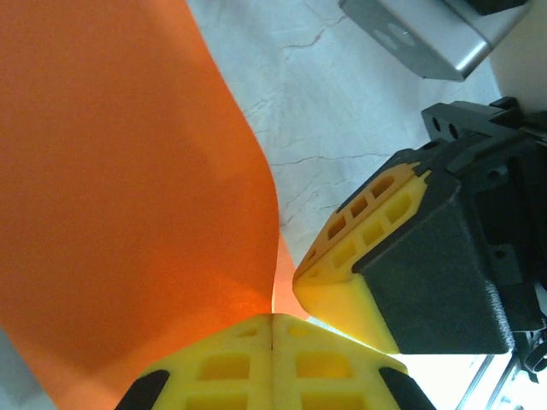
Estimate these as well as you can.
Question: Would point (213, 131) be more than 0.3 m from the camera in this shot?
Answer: no

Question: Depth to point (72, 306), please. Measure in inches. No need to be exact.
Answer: 4

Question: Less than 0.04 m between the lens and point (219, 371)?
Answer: no

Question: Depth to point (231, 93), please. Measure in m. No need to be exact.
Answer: 0.13

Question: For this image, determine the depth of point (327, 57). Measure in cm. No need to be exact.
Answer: 16

